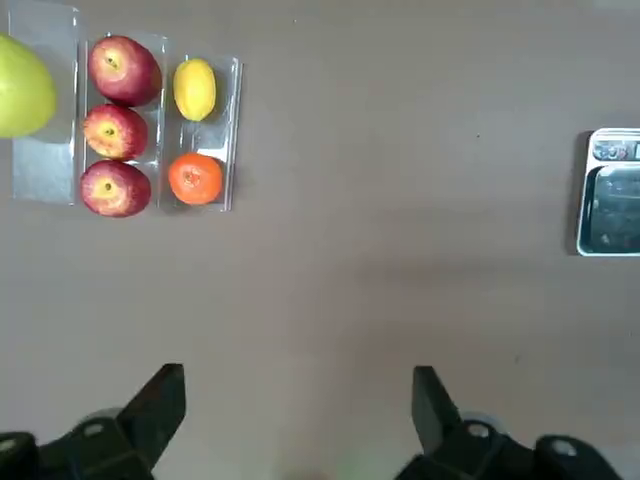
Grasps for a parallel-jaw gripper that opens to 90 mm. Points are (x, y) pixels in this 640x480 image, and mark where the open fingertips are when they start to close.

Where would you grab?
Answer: [[197, 148], [200, 209]]

